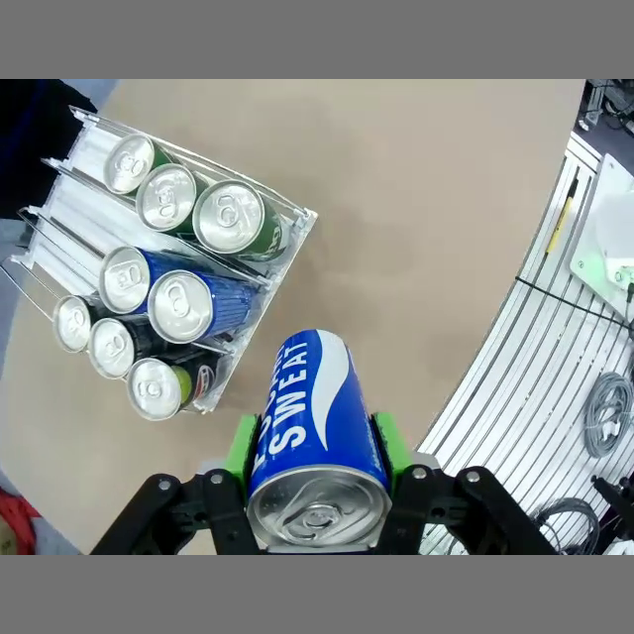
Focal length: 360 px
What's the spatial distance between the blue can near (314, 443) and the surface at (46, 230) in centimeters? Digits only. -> 51.4
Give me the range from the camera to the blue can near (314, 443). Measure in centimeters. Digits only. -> 10.9
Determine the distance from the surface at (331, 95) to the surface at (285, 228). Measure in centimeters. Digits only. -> 18.3
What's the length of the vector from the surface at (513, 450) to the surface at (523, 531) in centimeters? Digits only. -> 51.8
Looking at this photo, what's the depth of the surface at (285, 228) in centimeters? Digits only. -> 31.7
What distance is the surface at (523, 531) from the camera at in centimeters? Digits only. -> 7.2
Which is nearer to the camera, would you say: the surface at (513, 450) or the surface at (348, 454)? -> surface at (348, 454)
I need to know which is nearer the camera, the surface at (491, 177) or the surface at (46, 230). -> surface at (491, 177)
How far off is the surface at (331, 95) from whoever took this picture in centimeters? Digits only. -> 35.3
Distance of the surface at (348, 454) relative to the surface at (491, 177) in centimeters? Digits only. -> 36.1
